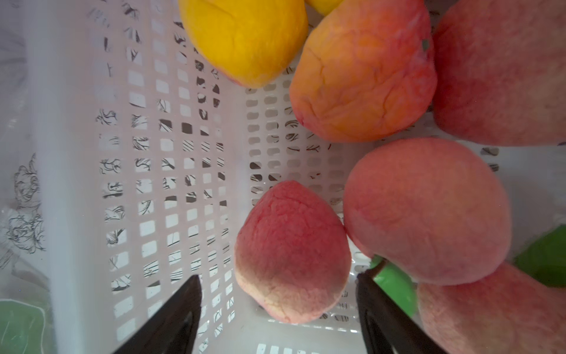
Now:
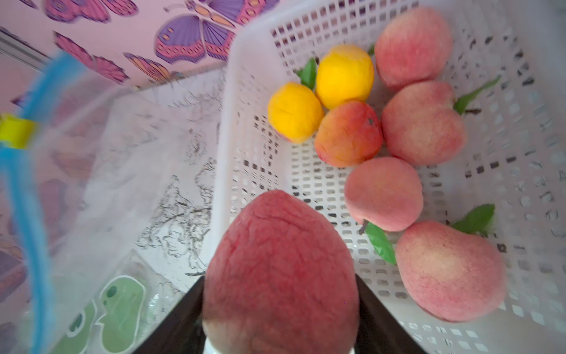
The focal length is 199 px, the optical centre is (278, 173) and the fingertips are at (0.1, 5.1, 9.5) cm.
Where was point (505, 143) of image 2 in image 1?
out of view
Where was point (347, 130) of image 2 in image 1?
[378, 70]
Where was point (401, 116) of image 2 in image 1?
[518, 39]
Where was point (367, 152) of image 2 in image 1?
[404, 123]
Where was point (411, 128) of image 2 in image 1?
[539, 75]
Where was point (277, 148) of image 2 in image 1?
[217, 95]
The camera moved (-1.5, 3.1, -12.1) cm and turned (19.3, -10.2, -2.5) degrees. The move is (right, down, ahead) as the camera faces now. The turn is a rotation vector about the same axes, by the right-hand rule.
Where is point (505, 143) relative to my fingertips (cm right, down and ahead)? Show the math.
Same point in image 1: out of view, so can't triangulate
Estimated depth ≈ 16.4 cm
Right of the camera ≈ 18.7 cm
Down from the camera ≈ -2.3 cm
From the fingertips = (right, down, depth) - fingertips = (18.7, -2.3, 16.4) - (0.1, 5.1, 9.5) = (18.6, -7.4, 6.9) cm
Would the fingertips close on that exact spot? no
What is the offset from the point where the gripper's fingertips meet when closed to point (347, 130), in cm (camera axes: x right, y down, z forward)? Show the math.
Same point in image 1: (378, 70)
Lens distortion: small
Without the rotation = (378, 70) rotated by (-19.3, 10.2, 2.5) degrees = (416, 143)
Shift in x = 416 - 347 = 69 px
Pixels from centre = 416 - 278 = 138 px
Depth = (focal length * move right - pixels from centre * move ahead) / shift = (199 * (-1.5) - 138 * (-12.1)) / 69 = (-298.5 - (-1669.8)) / 69 = 1371.3 / 69 = 19.9 cm
Right of the camera ≈ 6.9 cm
Down from the camera ≈ -4.0 cm
From the fingertips = (right, down, depth) - fingertips = (6.9, -4.0, 19.9) - (0.1, 5.1, 9.5) = (6.8, -9.1, 10.4) cm
Would the fingertips close on that exact spot? no
